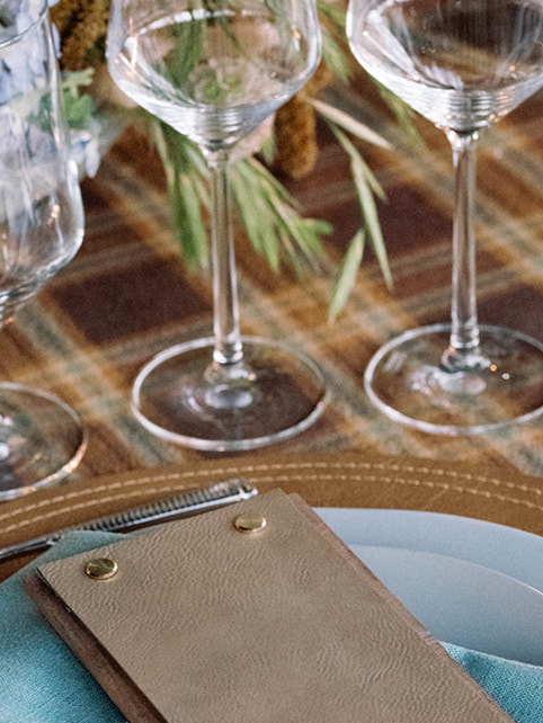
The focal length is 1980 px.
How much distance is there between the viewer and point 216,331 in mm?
1089

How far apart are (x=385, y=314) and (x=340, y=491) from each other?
21 cm

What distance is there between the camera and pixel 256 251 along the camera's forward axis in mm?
1229

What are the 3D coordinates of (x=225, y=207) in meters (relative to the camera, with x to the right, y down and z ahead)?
(-0.02, -0.08, 1.06)

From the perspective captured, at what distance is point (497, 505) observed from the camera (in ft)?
3.14

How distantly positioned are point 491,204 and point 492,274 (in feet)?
0.26

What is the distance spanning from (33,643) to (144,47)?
1.12 ft

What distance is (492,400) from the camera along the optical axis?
106 cm

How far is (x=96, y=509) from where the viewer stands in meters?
0.97

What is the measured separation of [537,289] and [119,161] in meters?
0.31

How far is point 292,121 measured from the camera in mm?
1231

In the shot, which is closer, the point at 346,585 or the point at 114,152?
the point at 346,585

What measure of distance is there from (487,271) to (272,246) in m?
0.13

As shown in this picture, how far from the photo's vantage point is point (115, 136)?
1235mm

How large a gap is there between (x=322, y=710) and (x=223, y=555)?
0.10 meters

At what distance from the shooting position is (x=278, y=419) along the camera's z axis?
1064 mm

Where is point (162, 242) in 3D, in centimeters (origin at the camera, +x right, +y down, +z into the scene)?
(-7, -7, 124)

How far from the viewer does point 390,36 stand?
3.35 ft

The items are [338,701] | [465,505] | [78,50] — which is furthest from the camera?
[78,50]

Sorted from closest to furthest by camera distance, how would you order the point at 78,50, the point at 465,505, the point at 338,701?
the point at 338,701 → the point at 465,505 → the point at 78,50

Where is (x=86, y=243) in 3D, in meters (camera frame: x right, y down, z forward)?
(-0.12, -0.07, 1.24)

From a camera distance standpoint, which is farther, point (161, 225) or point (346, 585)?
point (161, 225)

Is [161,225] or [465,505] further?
[161,225]
